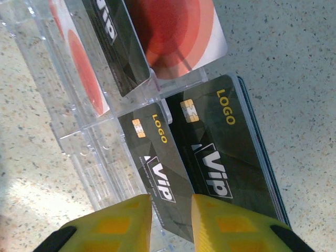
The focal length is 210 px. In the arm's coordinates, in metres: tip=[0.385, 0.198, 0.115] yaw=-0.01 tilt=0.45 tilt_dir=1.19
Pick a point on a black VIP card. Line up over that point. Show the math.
Black VIP card: at (157, 162)
Spot straight below the gripper: (164, 186)
Offset right in the image ≈ -0.003 m
Offset up in the image ≈ 0.013 m
Image right, in the arm's axes = (cos(yaw), sin(yaw)) = (cos(-0.01), sin(-0.01)) = (1.000, -0.010)
Image up, in the arm's axes = (-sin(yaw), cos(yaw)) = (0.010, 1.000)
Move = offset right * image right + offset up * image up = -0.003 * (1.000, -0.010) + 0.013 * (0.010, 1.000) = (-0.003, 0.013) m
Target = tip + move = (0.385, 0.198) + (-0.003, 0.013) = (0.382, 0.211) m
Distance to move = sqrt((-0.003)^2 + 0.013^2) = 0.013 m
Lined up already (within 0.02 m)? 0.013 < 0.02, so yes
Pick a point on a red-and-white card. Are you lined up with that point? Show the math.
Red-and-white card: at (178, 31)
Spot straight below the gripper: (164, 186)
Offset right in the image ≈ 0.005 m
Offset up in the image ≈ 0.078 m
Image right, in the arm's axes = (cos(yaw), sin(yaw)) = (cos(-0.01), sin(-0.01)) = (1.000, -0.010)
Image up, in the arm's axes = (-sin(yaw), cos(yaw)) = (0.010, 1.000)
Move = offset right * image right + offset up * image up = 0.005 * (1.000, -0.010) + 0.078 * (0.010, 1.000) = (0.006, 0.078) m
Target = tip + move = (0.385, 0.198) + (0.006, 0.078) = (0.391, 0.276) m
Distance to move = sqrt(0.006^2 + 0.078^2) = 0.078 m
Lined up (within 0.02 m)? 0.078 >= 0.02, so no
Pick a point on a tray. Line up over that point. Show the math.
Tray: at (79, 131)
Spot straight below the gripper: (164, 186)
Offset right in the image ≈ -0.064 m
Offset up in the image ≈ 0.028 m
Image right, in the arm's axes = (cos(yaw), sin(yaw)) = (cos(-0.01), sin(-0.01)) = (1.000, -0.010)
Image up, in the arm's axes = (-sin(yaw), cos(yaw)) = (0.010, 1.000)
Move = offset right * image right + offset up * image up = -0.064 * (1.000, -0.010) + 0.028 * (0.010, 1.000) = (-0.064, 0.029) m
Target = tip + move = (0.385, 0.198) + (-0.064, 0.029) = (0.321, 0.227) m
Distance to move = sqrt((-0.064)^2 + 0.029^2) = 0.070 m
Lined up already (within 0.02 m)? 0.070 >= 0.02, so no
